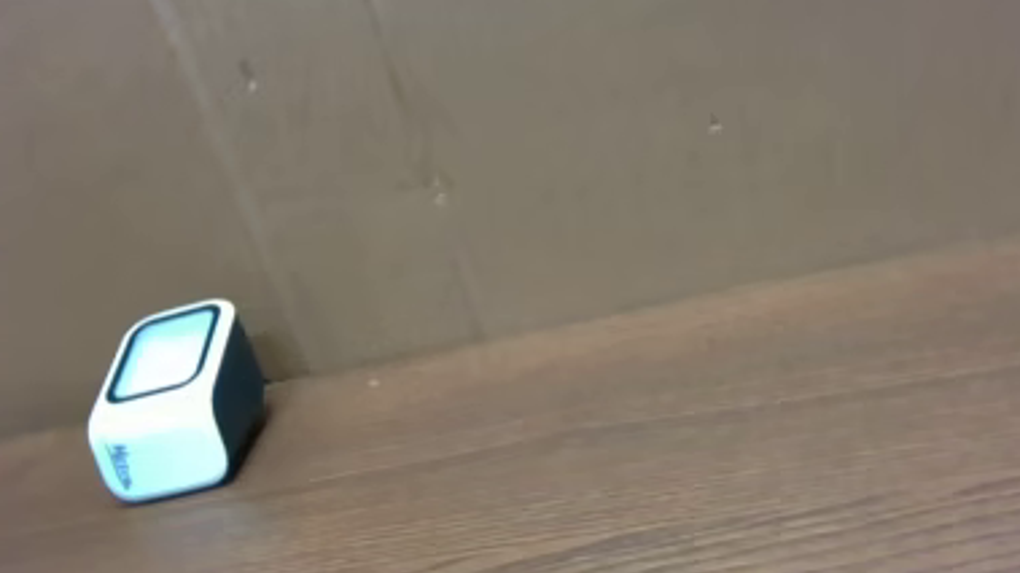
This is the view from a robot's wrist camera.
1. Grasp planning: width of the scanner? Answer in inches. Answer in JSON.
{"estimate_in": 4.7}
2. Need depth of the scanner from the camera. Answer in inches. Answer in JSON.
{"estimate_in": 21.7}
